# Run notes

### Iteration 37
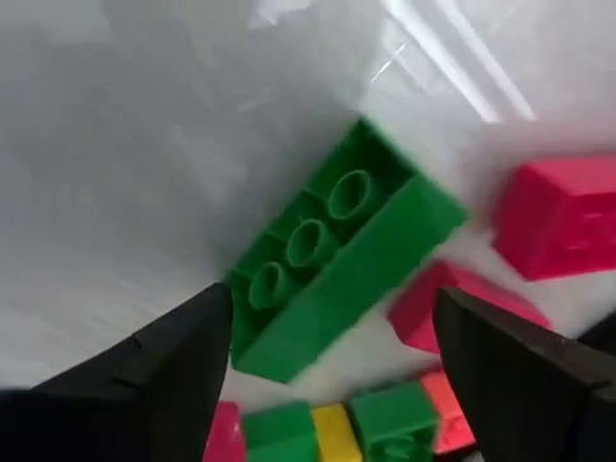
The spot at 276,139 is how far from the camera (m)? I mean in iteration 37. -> about 0.103 m

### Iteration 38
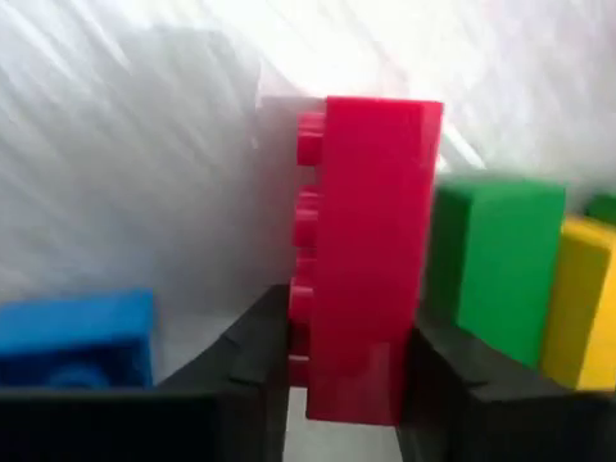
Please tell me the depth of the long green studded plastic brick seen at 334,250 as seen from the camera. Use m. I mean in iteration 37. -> about 0.096 m
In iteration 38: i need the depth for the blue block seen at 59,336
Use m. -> about 0.078 m

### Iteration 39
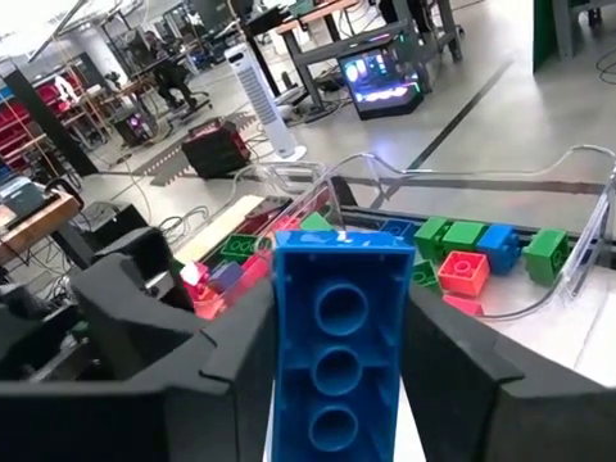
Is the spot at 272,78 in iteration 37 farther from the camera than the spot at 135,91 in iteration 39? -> nope
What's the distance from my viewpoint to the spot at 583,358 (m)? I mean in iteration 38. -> about 0.110 m

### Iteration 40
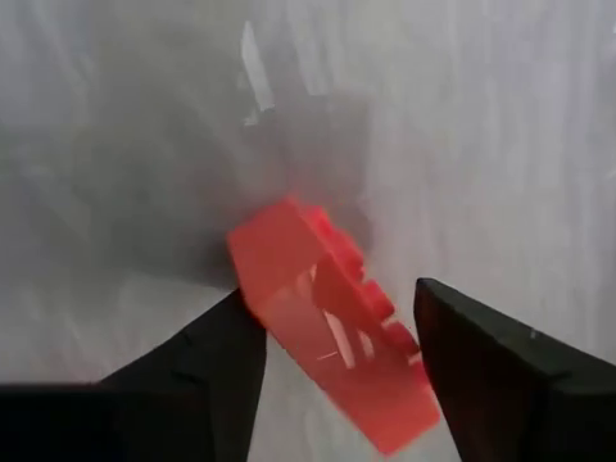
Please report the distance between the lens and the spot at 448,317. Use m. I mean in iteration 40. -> about 0.086 m
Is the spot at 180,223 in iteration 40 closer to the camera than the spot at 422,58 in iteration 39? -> yep
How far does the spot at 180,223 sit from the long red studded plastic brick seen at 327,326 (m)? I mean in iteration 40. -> about 0.044 m
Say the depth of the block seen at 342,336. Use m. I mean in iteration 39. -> about 0.098 m
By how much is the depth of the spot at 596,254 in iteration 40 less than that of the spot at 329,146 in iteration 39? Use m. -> 3.183 m
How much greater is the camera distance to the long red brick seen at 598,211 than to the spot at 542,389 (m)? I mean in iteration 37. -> about 0.047 m
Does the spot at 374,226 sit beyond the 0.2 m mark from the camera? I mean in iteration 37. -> nope
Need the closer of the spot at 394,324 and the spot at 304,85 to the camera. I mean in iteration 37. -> the spot at 304,85
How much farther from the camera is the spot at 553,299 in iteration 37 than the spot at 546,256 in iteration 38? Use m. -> 0.067 m
